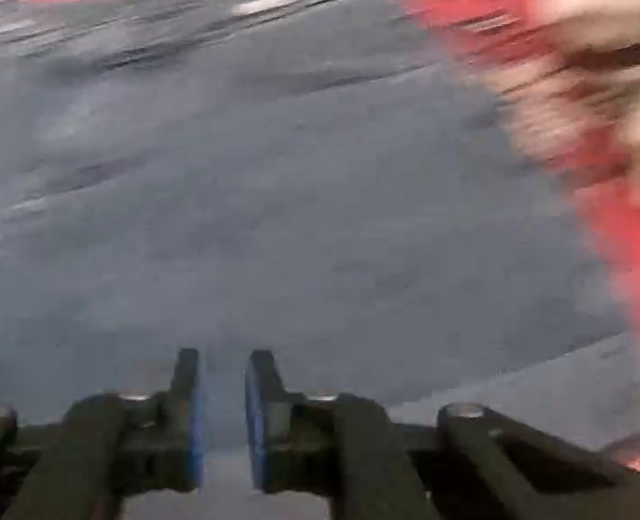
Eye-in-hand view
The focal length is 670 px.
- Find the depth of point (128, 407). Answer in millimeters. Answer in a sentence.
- Point (128, 407) sits 94 millimeters from the camera.
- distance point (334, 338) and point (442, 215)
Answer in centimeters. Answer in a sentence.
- In the real scene, point (334, 338) and point (442, 215) are separated by 6.8 centimeters, point to point.
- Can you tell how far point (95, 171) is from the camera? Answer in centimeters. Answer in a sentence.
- The distance between the lens and point (95, 171) is 29.2 centimeters.
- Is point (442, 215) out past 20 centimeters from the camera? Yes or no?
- yes
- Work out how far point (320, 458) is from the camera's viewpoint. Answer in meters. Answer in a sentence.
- The camera is separated from point (320, 458) by 0.091 meters.
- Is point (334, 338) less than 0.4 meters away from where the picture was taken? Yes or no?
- yes
